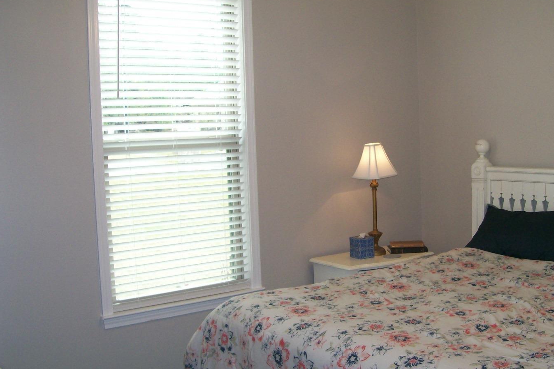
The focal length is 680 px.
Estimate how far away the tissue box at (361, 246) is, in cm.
423.3
